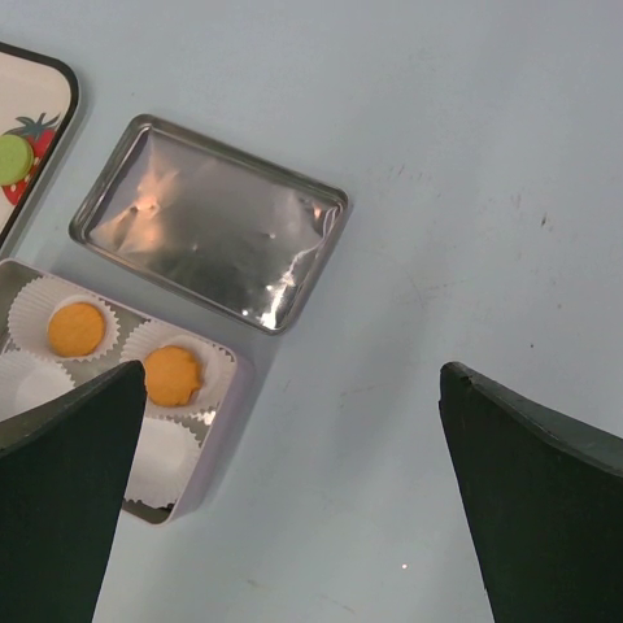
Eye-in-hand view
After setting the jaws for the metal tin at (226,227) and then reaching for the green disc, is the jaw gap too narrow or too wide?
Options: too narrow | too wide
=> too wide
Imagine a barrier running down the left edge of the frame. Which would be nearer to it sideways, the orange cookie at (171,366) or the green disc?
Options: the orange cookie | the green disc
=> the green disc
If the image were flipped so that left becomes right, which side of the orange cookie would the green disc be on, right or left?
Options: right | left
=> right
In a NumPy image array indexed as img[row, col] with row 0 at the top, is the row index of the green disc larger than that of the orange cookie?
Options: no | yes
=> no
Trimming the picture strip by strip from its bottom, does the orange cookie survive longer than the green disc?
Options: no | yes
=> no
